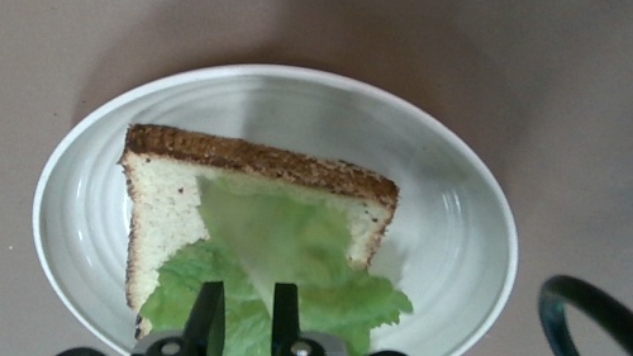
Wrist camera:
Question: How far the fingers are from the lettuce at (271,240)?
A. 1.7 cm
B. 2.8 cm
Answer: B.

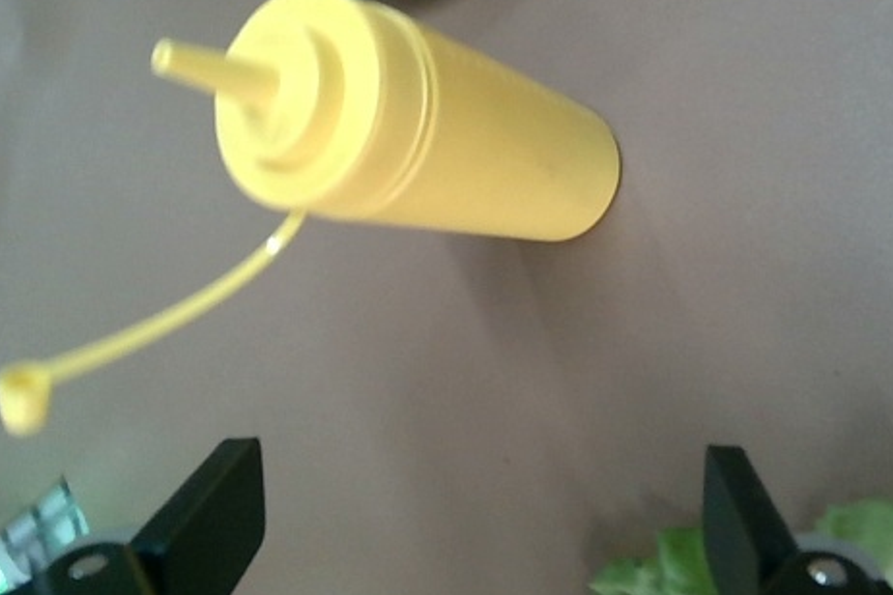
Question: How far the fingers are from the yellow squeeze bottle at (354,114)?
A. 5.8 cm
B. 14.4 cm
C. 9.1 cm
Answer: C.

